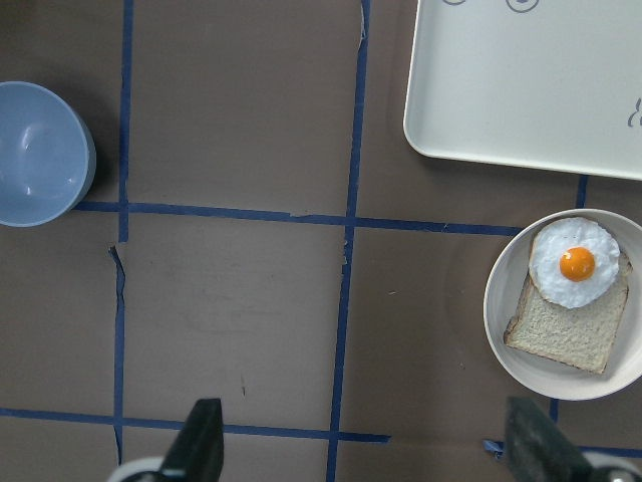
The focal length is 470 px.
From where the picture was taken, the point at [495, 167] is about 48.5 centimetres away.
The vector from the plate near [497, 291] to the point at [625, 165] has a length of 18.8 centimetres.
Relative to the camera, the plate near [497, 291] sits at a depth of 48.3 centimetres.
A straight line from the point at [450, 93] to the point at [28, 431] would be 58.7 centimetres long.
